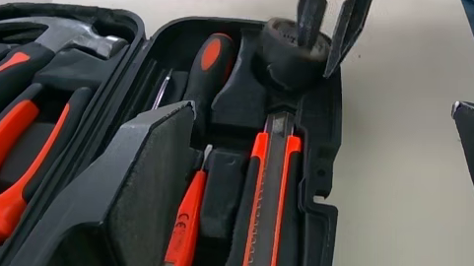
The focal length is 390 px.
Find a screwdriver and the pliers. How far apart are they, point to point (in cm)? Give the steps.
Screwdriver: pixel (212, 66), depth ≈ 27.2 cm
Pliers: pixel (2, 211), depth ≈ 20.0 cm
Difference across the image ≈ 12.5 cm
Depth difference = 27.2 - 20.0 = 7.2 cm
Straight-line distance = √(difference across the image² + depth difference²) = √(12.5² + 7.2²) = 14.4 cm
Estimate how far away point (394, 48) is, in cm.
32.4
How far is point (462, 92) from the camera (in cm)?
29.3
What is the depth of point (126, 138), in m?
0.075
